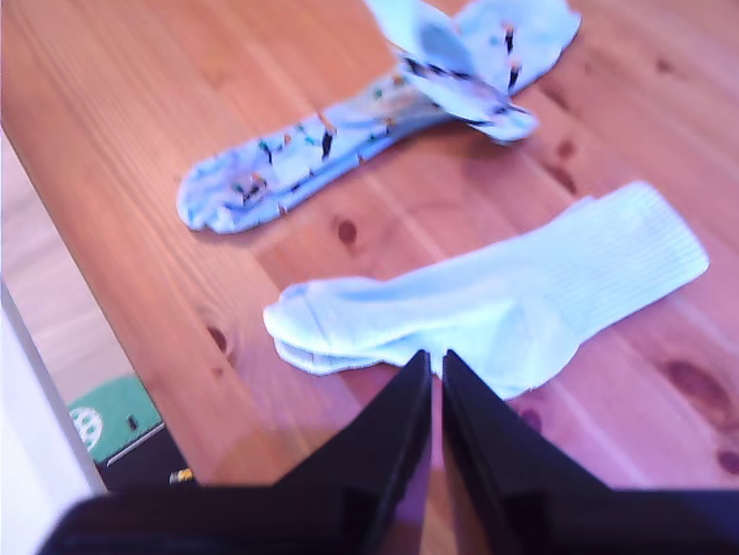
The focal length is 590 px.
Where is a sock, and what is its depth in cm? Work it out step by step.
Pixel: (515, 303)
Endpoints: (306, 370), (703, 250)
Size in the image = √((703 - 306)² + (370 - 250)²) = 415 px
Actual size ≈ 22.9 cm
Distance from the camera = focal length × actual size / size in the image = 590 × 22.9 / 415 = 32.6 cm
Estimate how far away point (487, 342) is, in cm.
30.0
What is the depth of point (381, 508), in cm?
7.3
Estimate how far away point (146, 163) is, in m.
0.393
